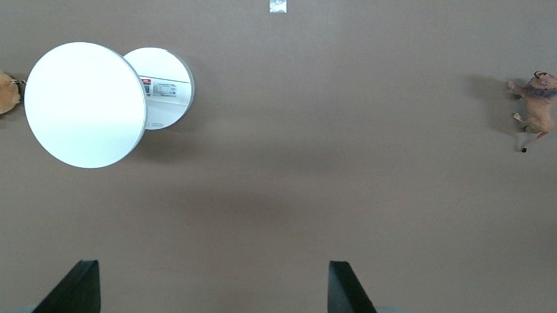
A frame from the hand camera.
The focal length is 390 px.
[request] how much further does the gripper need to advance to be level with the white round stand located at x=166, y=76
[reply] approximately 15.6 inches
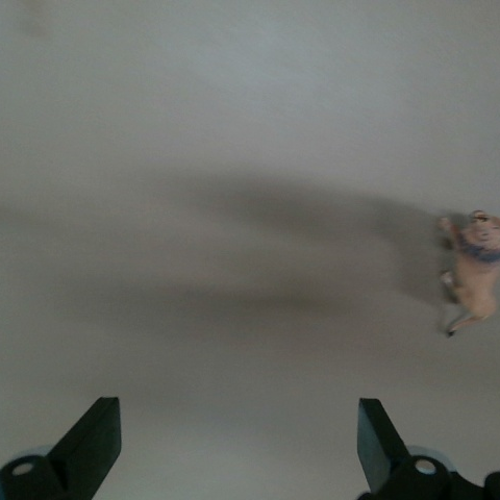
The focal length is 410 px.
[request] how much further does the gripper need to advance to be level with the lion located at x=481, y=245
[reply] approximately 5.2 inches
